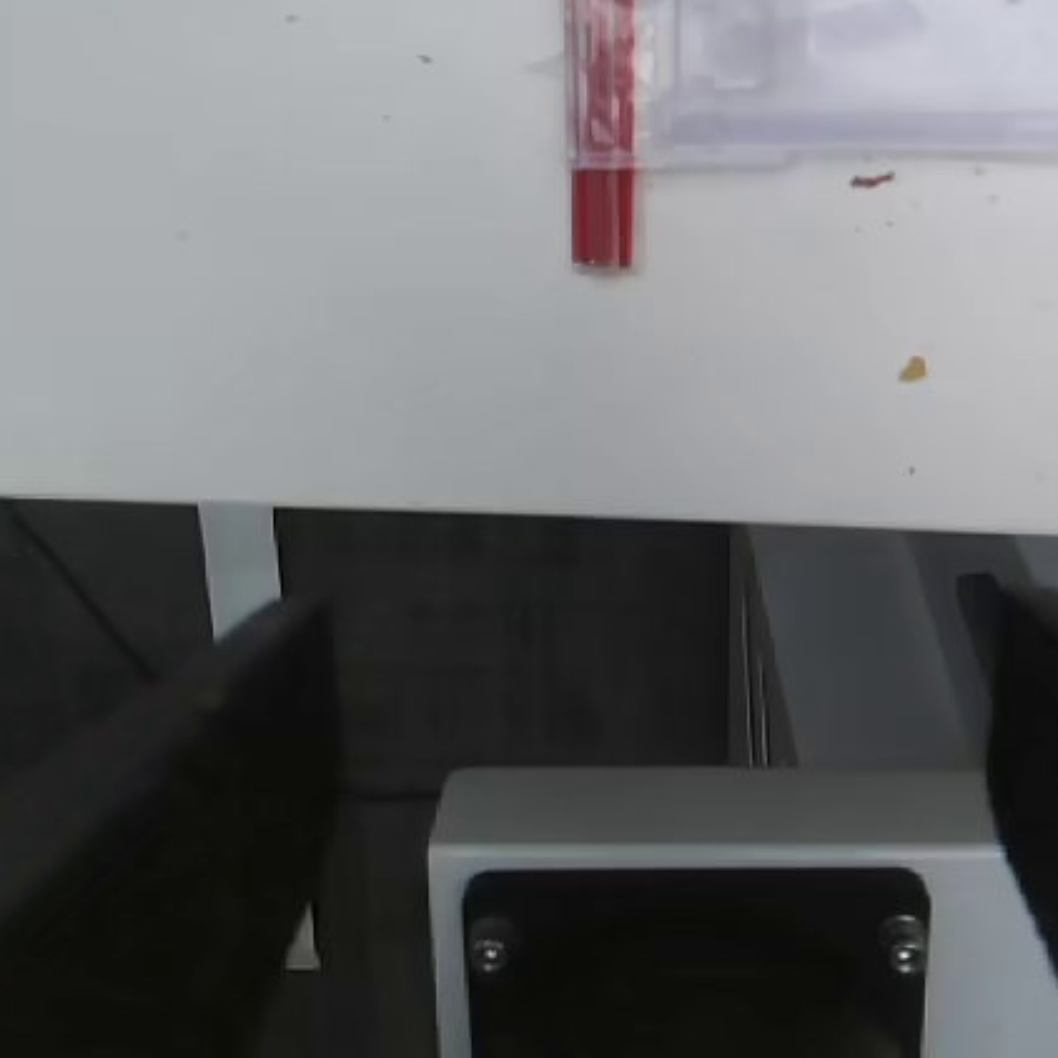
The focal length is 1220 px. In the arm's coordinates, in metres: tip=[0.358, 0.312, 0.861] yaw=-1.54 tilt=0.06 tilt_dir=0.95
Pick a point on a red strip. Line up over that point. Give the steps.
Red strip: pixel (618, 231)
Spot straight below the gripper: (685, 368)
Offset right in the image ≈ -0.011 m
Offset up in the image ≈ 0.024 m
Image right, in the arm's axes = (cos(yaw), sin(yaw)) = (cos(-1.54), sin(-1.54)) = (0.031, -1.000)
Image up, in the arm's axes = (-sin(yaw), cos(yaw)) = (1.000, 0.031)
Move = offset right * image right + offset up * image up = -0.011 * (0.031, -1.000) + 0.024 * (1.000, 0.031) = (0.024, 0.012) m
Goal = tip + move = (0.358, 0.312) + (0.024, 0.012) = (0.382, 0.324) m
Length of the move = sqrt(0.024^2 + 0.012^2) = 0.027 m
Lined up to begin with (within 0.02 m)? 0.027 >= 0.02, so no
